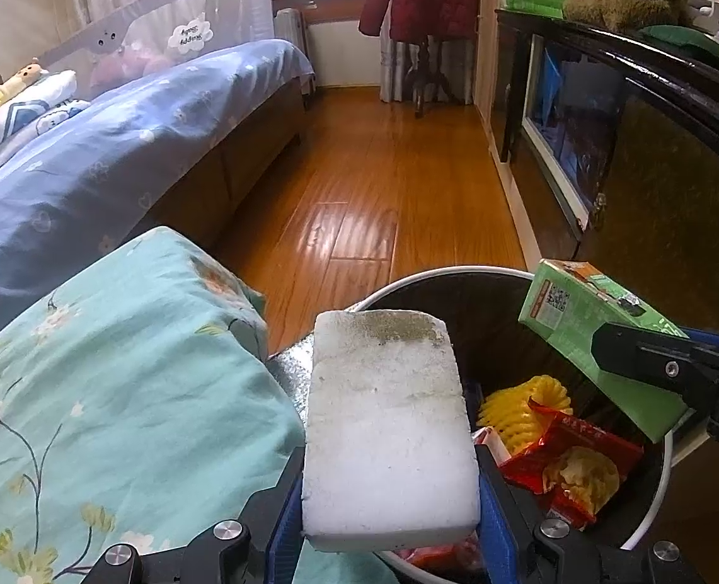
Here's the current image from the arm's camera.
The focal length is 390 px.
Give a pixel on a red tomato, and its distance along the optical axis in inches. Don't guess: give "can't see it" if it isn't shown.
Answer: can't see it
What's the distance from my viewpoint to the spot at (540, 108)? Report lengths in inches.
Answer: Approx. 33.6 inches
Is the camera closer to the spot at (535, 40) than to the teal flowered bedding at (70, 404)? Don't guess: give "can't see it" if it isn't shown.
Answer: No
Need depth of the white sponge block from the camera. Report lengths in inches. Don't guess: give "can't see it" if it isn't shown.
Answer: Approx. 4.1 inches
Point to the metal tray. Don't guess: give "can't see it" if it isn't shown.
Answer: can't see it
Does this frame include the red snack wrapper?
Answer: Yes
